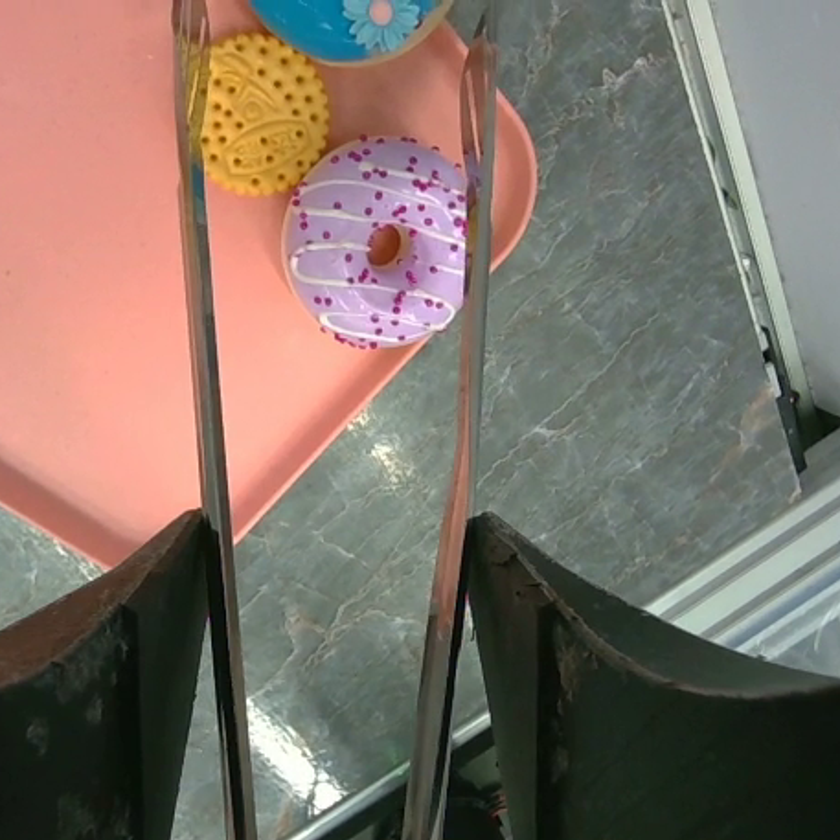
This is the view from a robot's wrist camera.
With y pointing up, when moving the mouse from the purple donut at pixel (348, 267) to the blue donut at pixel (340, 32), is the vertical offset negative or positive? positive
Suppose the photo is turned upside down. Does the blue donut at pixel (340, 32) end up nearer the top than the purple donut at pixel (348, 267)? no
